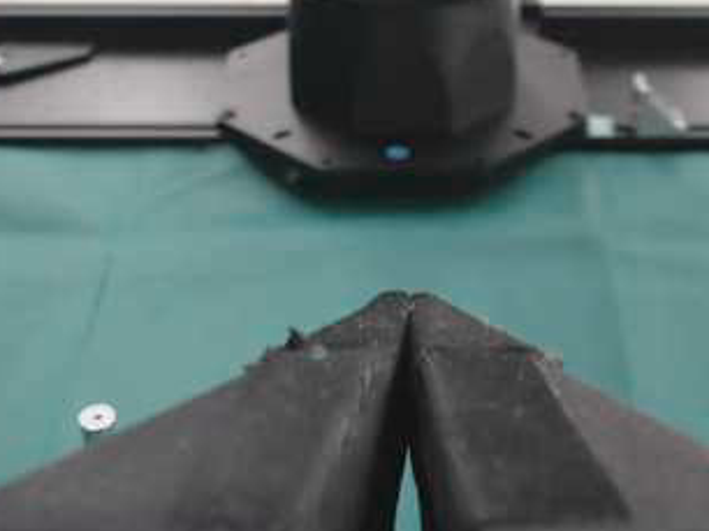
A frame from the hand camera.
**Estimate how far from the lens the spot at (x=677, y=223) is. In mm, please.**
644

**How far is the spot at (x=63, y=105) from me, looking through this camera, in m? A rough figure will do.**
0.72

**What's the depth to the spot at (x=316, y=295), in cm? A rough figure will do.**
59

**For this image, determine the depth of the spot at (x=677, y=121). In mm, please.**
712

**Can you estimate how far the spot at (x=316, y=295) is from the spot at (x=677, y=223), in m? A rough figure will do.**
0.17

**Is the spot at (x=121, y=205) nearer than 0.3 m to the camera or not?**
no

